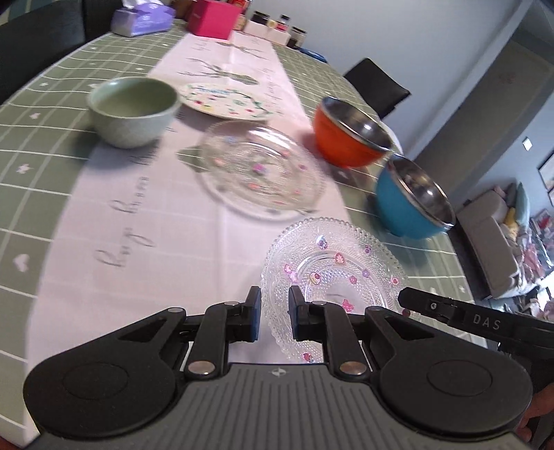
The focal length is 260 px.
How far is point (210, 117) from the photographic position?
1.051 feet

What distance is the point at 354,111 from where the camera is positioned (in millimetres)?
391

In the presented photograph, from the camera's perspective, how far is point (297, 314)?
10.6 centimetres

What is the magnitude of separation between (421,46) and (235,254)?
1.459 meters

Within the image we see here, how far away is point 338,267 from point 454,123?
2943 mm

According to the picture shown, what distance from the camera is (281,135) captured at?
0.356 metres

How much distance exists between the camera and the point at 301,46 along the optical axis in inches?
38.03

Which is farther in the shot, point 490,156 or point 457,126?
point 457,126

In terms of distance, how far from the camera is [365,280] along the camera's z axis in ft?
0.694

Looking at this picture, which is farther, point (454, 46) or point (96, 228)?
point (454, 46)

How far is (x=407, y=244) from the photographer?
1.108ft

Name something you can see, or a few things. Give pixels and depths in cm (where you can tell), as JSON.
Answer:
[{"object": "orange bowl", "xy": [350, 131], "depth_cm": 31.0}, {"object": "blue bowl", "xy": [410, 200], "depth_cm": 27.5}, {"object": "pale runner", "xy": [155, 225], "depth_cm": 19.7}, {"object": "white floral plate", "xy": [225, 98], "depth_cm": 35.6}, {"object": "green bowl", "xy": [133, 109], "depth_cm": 24.1}, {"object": "clear beaded glass plate", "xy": [334, 273]}]

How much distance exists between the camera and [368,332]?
8.8cm

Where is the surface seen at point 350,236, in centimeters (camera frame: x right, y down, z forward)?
(6.5, 0.5, 22.4)

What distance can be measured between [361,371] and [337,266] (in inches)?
6.13

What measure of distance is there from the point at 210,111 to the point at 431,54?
4.573 feet

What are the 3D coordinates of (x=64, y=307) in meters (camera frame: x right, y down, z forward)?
(-0.146, 0.052, 0.126)

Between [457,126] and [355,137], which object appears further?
[457,126]
